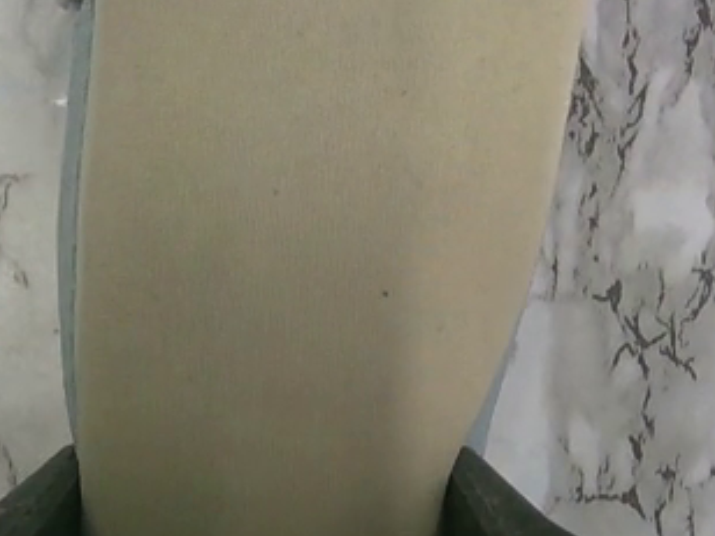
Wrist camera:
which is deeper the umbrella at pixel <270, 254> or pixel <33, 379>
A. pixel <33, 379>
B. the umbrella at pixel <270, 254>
A
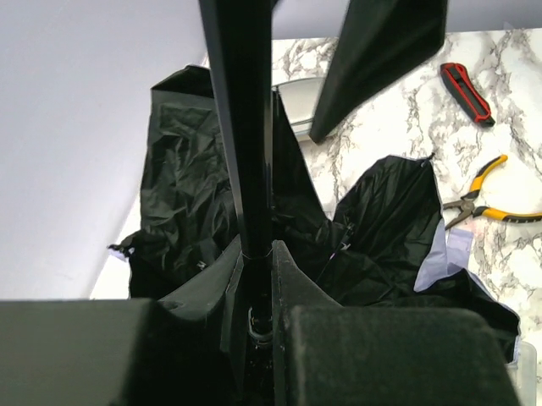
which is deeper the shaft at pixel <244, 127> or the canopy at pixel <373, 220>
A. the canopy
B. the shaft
A
